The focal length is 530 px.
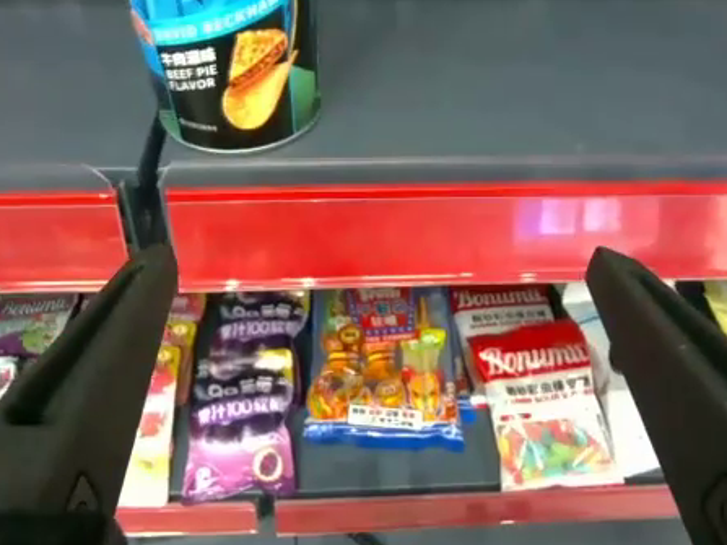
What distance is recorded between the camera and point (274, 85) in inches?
7.31

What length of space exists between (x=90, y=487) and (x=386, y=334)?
0.504m

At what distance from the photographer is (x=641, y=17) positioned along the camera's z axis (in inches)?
11.11

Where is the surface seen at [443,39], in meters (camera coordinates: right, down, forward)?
(0.037, -0.111, 0.260)

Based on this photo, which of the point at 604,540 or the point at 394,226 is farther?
the point at 604,540

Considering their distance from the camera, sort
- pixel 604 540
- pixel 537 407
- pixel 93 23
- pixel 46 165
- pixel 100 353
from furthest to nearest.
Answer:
pixel 604 540
pixel 537 407
pixel 93 23
pixel 46 165
pixel 100 353

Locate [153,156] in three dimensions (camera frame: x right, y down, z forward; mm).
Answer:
(-82, -45, 205)

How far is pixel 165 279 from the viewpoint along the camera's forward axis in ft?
0.389

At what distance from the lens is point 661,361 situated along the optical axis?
10.2 centimetres

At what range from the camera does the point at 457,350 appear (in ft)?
1.968

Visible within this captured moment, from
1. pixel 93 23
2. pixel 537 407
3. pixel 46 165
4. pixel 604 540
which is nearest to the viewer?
pixel 46 165

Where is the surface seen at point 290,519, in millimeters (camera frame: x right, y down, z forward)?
(-71, 238, 505)

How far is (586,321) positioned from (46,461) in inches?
23.34

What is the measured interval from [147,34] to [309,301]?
46.6 cm

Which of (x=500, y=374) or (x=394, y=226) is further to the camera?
(x=500, y=374)

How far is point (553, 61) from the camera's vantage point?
0.820ft

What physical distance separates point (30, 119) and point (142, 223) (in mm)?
67

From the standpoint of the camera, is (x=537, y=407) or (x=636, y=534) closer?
(x=537, y=407)

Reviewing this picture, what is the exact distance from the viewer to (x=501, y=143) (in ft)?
0.677

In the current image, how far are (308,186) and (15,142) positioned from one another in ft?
0.376

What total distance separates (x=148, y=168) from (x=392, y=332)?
1.347ft

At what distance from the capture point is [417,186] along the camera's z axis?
19.8 centimetres

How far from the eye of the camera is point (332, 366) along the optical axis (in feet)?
1.823
